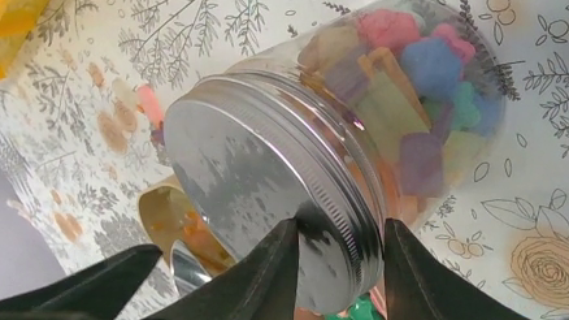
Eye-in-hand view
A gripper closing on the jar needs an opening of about 0.076 m.
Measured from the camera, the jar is 0.144 m away.
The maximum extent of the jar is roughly 0.126 m.
